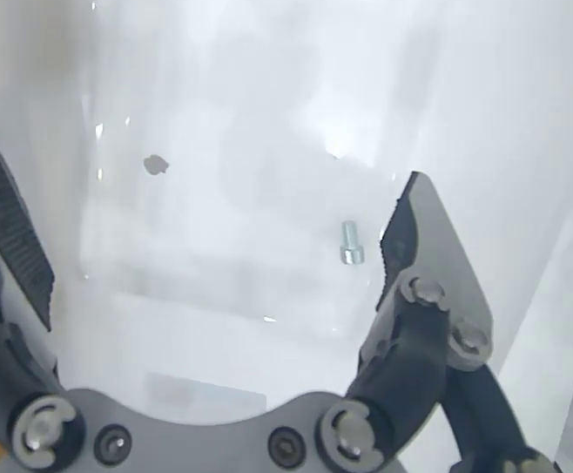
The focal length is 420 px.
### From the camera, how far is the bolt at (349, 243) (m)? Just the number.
0.247

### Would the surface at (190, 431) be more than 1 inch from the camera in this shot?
yes

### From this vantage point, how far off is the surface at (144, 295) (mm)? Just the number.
249

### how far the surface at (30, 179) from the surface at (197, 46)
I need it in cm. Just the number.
10.3

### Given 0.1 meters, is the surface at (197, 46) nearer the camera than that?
no

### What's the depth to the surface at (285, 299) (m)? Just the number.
0.260

